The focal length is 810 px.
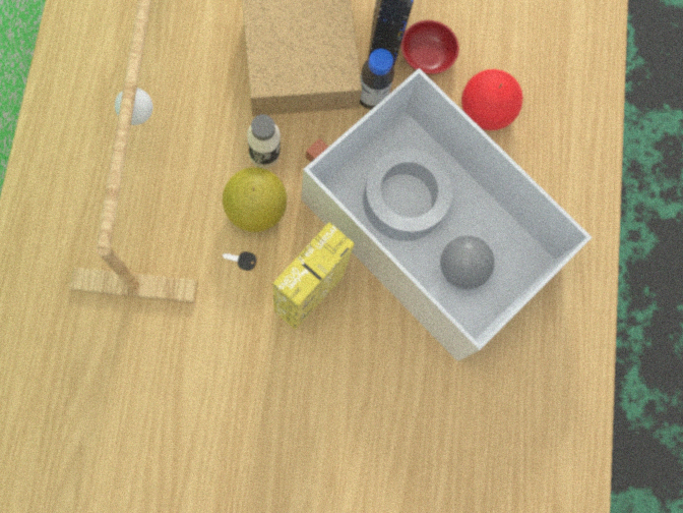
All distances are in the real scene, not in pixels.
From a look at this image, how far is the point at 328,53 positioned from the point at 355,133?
0.459 ft

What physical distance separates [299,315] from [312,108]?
0.316 metres

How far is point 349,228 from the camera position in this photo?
3.322 ft

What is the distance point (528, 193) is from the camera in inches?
40.47

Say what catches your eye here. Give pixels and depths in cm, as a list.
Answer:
- box [301, 56]: 108.3 cm
- bottle [263, 141]: 102.7 cm
- bowl [430, 47]: 116.2 cm

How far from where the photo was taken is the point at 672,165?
2.102 m

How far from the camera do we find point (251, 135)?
3.380 ft

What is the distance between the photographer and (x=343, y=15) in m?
1.102

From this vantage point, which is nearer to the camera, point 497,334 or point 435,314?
point 435,314

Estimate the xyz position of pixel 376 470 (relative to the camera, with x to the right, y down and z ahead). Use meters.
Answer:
(0.044, 0.269, 1.022)

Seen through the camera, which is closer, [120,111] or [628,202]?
[120,111]

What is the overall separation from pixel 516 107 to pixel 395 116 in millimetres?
163

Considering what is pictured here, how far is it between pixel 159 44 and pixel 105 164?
0.190 m

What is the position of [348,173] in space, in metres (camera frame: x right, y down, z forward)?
(0.009, -0.113, 1.109)

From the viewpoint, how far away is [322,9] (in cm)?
110.2

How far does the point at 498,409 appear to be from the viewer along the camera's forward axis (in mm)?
1051

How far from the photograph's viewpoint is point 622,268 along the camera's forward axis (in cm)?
202.6
